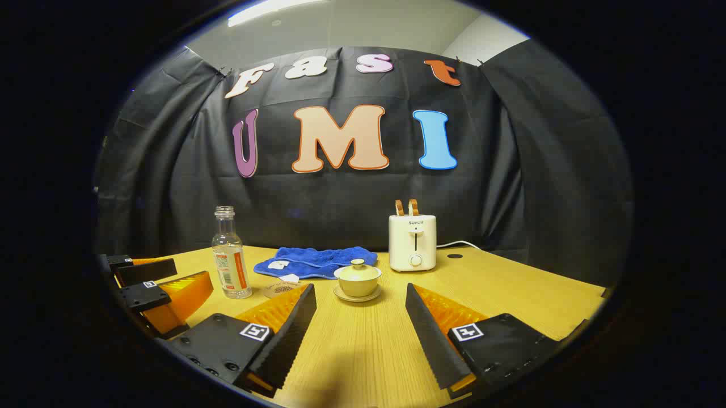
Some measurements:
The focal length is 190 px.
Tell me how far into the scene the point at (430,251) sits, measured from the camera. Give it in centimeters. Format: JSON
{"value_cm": 44.4}
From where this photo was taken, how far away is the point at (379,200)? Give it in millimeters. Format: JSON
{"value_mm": 680}
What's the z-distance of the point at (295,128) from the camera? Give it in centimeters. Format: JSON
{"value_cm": 64.0}
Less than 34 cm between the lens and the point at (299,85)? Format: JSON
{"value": false}
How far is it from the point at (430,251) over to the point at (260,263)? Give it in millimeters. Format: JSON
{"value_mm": 499}
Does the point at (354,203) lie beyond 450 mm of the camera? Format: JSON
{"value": true}
